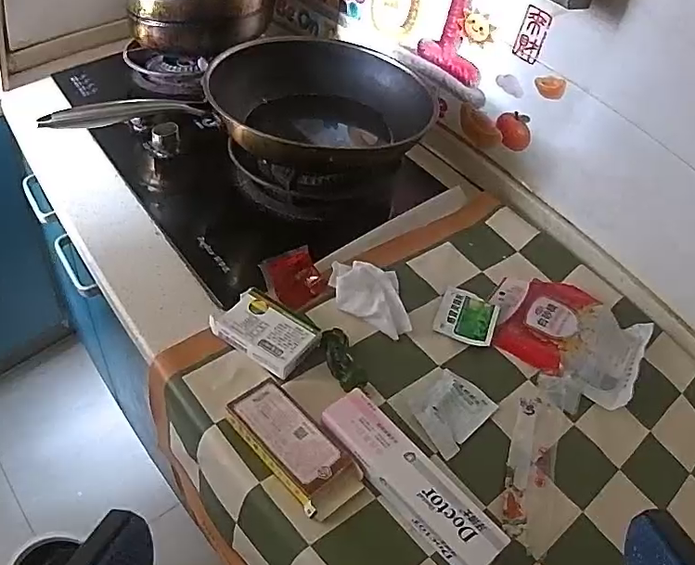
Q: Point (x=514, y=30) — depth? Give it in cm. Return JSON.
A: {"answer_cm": 72.1}
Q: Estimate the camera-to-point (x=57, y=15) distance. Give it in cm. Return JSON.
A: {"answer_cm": 94.3}
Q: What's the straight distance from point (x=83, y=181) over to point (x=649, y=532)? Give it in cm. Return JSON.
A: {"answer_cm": 83.7}
